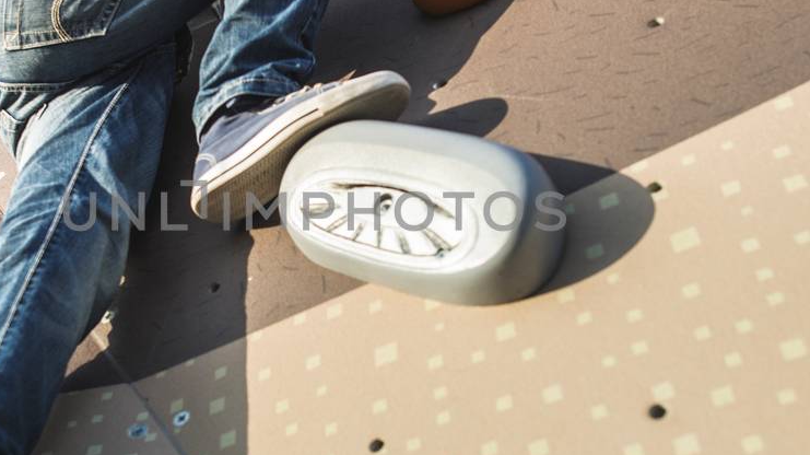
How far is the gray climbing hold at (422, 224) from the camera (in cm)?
111.4
